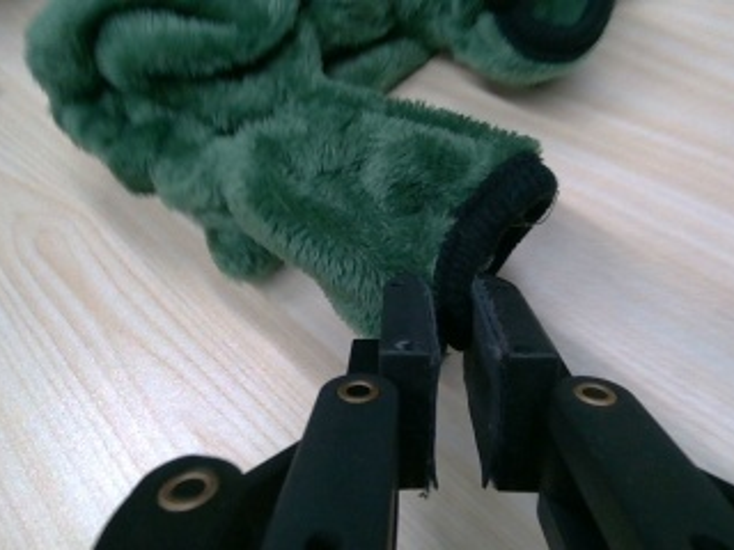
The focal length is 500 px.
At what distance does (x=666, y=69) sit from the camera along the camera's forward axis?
0.532 feet

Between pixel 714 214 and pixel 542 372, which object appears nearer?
pixel 542 372

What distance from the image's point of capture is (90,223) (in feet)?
0.59

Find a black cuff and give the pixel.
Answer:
(496,234)

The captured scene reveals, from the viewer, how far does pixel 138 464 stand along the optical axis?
13.6 cm

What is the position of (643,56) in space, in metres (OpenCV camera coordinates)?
(0.096, -0.076, 0.167)

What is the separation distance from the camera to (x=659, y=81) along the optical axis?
0.527ft

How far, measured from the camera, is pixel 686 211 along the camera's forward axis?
0.450 ft

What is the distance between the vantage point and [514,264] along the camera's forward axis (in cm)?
14.1

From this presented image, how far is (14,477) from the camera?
0.464 ft

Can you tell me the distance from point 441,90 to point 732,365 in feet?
0.41

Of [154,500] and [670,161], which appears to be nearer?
[154,500]

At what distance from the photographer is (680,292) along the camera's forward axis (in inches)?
5.00

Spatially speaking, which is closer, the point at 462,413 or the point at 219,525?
the point at 219,525

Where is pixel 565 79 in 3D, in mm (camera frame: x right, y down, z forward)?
(69, -68, 169)

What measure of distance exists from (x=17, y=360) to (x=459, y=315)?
143 millimetres

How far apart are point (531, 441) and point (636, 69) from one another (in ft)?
0.49

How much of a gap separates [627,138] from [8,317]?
0.21 meters
